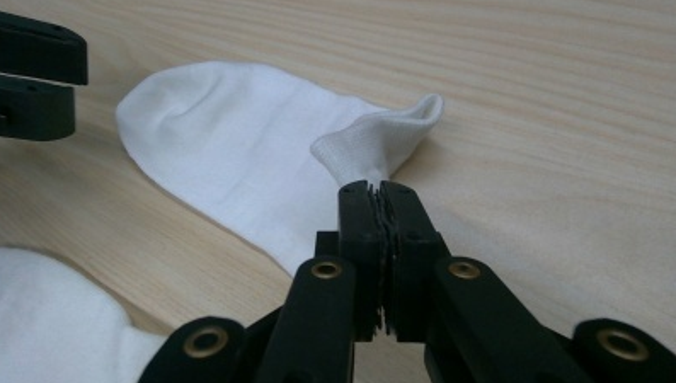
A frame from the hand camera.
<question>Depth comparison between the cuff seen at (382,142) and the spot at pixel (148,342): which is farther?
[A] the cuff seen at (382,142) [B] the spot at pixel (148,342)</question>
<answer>[B] the spot at pixel (148,342)</answer>
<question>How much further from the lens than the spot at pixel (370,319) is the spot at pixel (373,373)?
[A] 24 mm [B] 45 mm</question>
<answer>[B] 45 mm</answer>
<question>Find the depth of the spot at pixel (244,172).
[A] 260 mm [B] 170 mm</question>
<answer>[B] 170 mm</answer>
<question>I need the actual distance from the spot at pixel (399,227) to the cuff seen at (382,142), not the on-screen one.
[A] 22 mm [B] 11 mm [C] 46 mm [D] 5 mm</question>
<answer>[C] 46 mm</answer>
